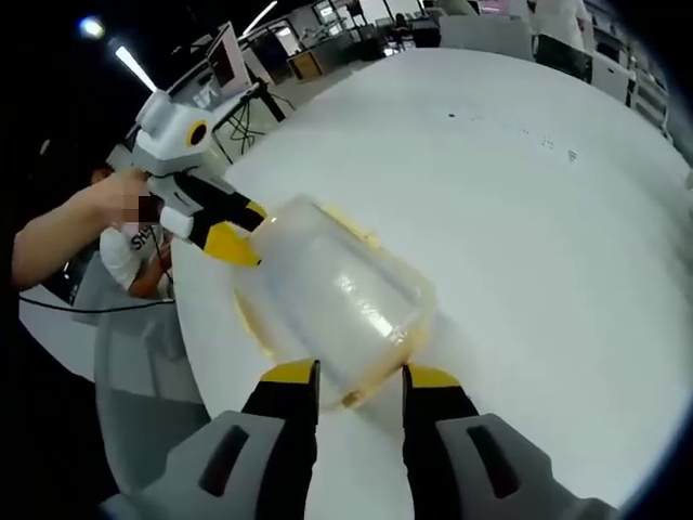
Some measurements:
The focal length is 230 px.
- Which lies at a shorter distance from the camera: the point at <476, 208> or the point at <280, 117>?
- The point at <476, 208>.
- depth check: the point at <223, 94> beyond the point at <265, 200>?
- Yes.
- From where the camera sits, does the point at <530, 197> lie nearer than the point at <318, 80>?
- Yes.
- camera to the point at <336, 193> distance pls
In inches, please.
- Approximately 11.9 inches.
- How distant is the point at <280, 117> from the point at <318, 80>? In inches, please.
- Approximately 155.2 inches.
